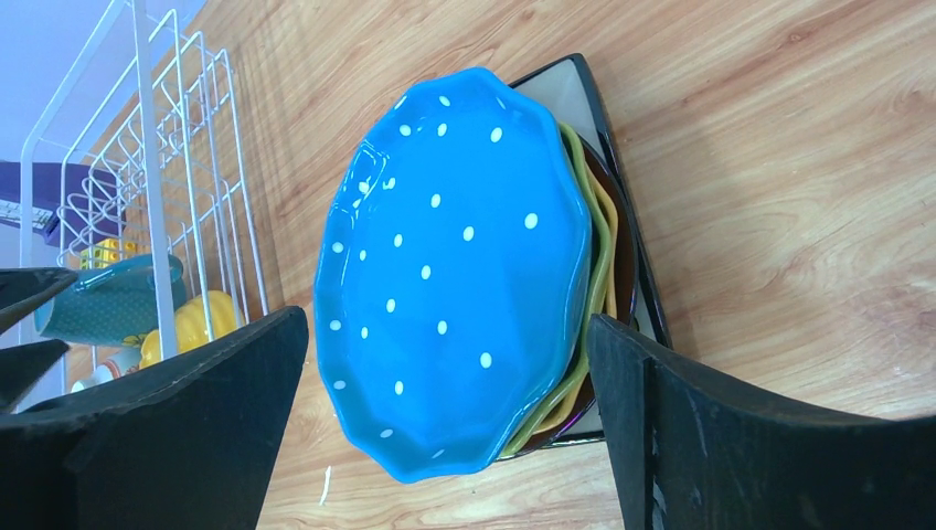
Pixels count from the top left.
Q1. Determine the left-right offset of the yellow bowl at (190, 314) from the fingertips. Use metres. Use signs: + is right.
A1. -0.234

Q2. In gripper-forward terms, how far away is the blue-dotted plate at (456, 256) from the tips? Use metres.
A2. 0.069

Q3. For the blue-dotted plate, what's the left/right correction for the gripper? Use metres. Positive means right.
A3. 0.002

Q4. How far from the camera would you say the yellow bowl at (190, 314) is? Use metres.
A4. 0.413

